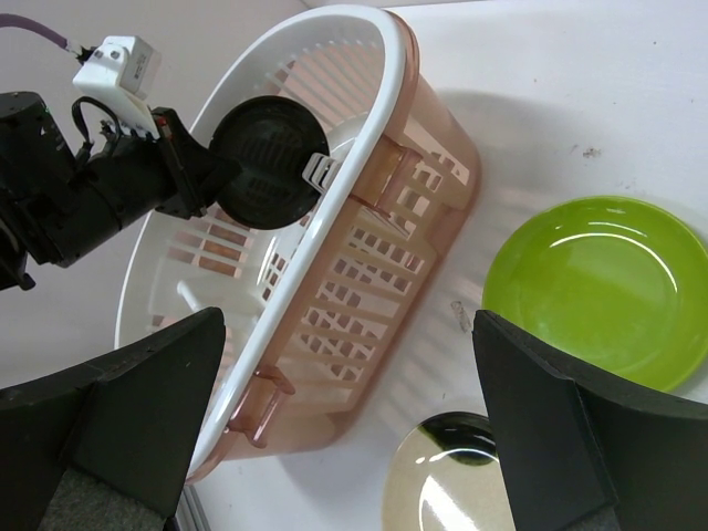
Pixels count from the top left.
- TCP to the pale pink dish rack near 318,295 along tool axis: 9.9 centimetres.
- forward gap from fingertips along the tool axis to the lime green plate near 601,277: 10.8 centimetres.
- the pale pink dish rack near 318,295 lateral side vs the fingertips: Left.
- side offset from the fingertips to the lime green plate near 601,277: 17.3 centimetres right.
